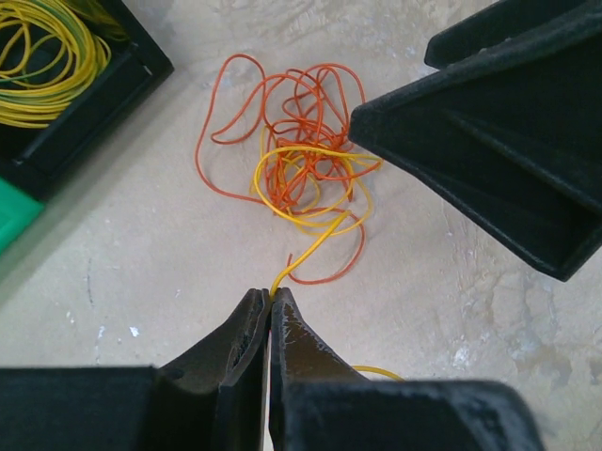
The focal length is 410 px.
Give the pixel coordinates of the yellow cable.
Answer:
(302,257)

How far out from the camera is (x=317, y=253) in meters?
0.278

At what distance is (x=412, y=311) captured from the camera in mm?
276

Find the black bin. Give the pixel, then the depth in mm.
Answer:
(86,132), 247 mm

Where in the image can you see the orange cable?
(301,122)

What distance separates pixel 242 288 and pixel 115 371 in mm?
242

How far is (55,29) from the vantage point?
278 mm

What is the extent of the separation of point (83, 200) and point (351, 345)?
0.682ft

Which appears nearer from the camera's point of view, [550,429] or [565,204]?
[565,204]

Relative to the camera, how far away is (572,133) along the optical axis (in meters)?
0.099

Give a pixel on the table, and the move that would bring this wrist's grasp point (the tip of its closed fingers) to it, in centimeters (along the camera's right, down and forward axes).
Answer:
(122, 255), offset (-11.0, -0.6, 12.3)

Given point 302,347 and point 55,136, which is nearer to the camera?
point 302,347

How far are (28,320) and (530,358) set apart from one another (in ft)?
1.107

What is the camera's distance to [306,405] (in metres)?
0.031

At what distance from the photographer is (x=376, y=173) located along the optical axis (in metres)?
0.289

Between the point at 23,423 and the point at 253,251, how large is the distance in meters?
0.247

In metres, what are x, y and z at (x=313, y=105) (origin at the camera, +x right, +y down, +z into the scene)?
(0.009, -0.087, 0.293)

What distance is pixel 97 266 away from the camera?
10.57 inches

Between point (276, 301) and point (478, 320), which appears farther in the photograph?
point (478, 320)

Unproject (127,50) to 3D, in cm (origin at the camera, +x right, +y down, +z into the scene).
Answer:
(-10.7, -10.8, 24.5)

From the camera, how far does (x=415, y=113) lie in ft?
0.396
